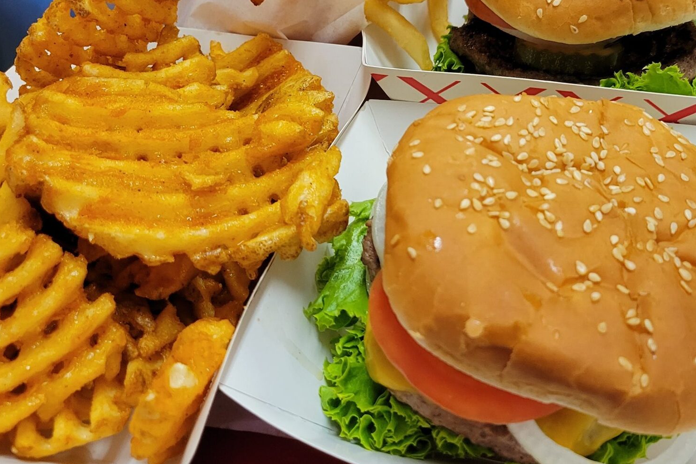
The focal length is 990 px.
From the image, the width of the crinkle-cut waffle fry at (187, 158) is estimated at 59 mm.
The camera sees the melted cheese slice at (552, 424) at a depth of 277 mm.
The crinkle-cut waffle fry at (187, 158) has a depth from the camera of 300 mm.
The sesame seed bun at (574, 259) is at a depth of 268 mm.
The real-world length of the crinkle-cut waffle fry at (187, 158) comes to approximately 98 mm.
